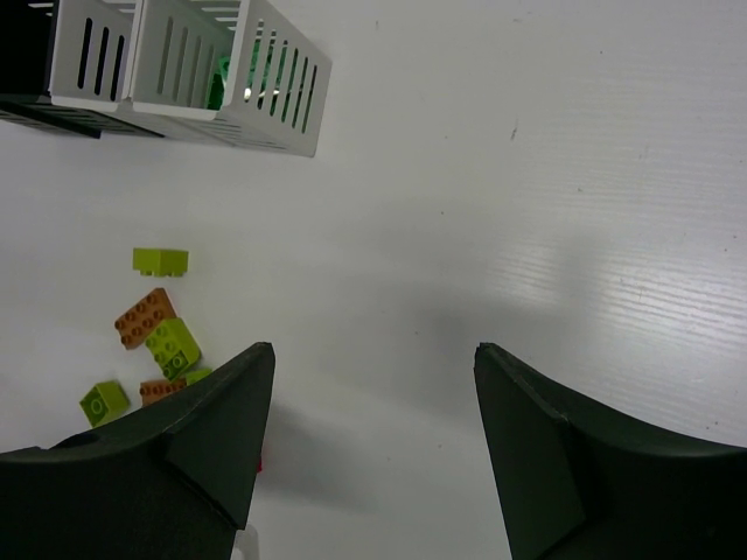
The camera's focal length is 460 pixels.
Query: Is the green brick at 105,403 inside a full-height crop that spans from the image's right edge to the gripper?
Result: no
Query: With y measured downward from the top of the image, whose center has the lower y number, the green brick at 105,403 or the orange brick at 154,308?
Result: the orange brick
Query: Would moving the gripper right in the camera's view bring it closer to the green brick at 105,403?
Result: no
